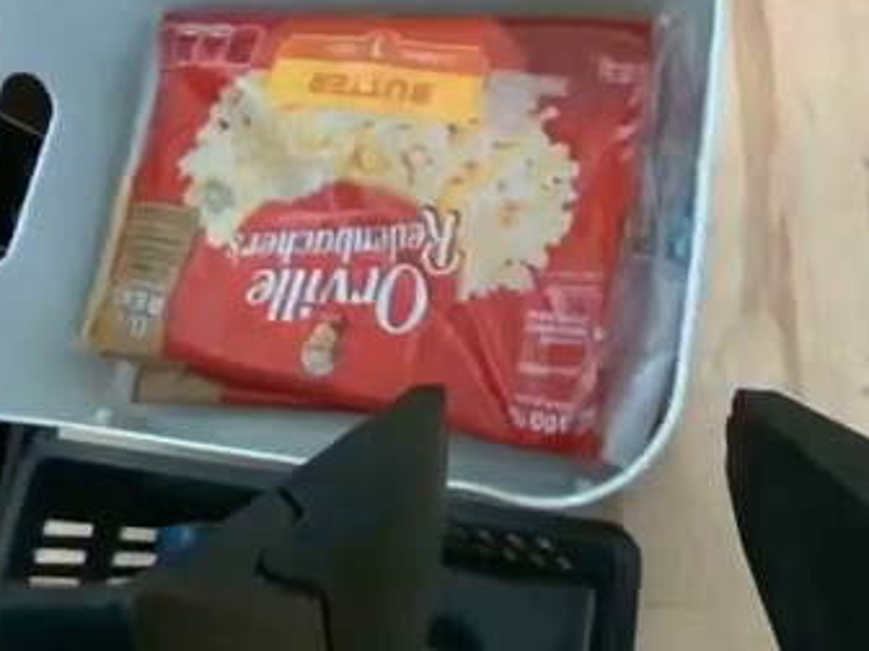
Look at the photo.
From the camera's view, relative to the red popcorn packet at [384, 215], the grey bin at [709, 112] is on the right.
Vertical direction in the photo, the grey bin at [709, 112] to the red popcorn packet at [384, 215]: down.
